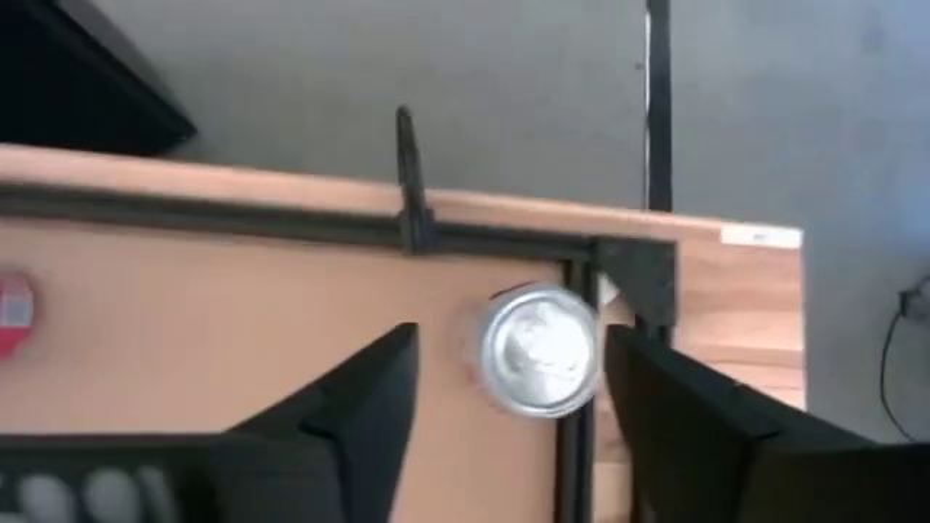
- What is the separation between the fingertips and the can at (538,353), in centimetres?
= 13.6
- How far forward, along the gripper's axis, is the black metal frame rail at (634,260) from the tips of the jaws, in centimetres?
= 21.1
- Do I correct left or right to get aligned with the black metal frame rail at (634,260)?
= right
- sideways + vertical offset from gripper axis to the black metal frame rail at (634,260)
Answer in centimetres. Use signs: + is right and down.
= (10.1, 5.7)
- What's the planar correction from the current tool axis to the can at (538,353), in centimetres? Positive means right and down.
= (2.3, 7.1)
